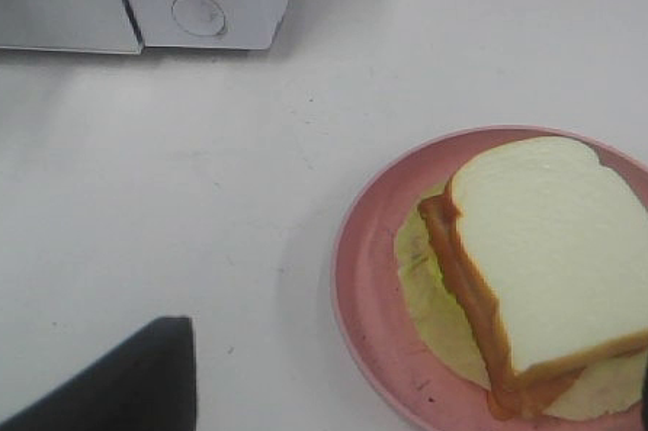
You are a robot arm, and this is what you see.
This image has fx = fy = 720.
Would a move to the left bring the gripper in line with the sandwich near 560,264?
No
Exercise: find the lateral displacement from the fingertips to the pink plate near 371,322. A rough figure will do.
0.02 m to the left
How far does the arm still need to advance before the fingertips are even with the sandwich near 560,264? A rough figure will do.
About 0.22 m
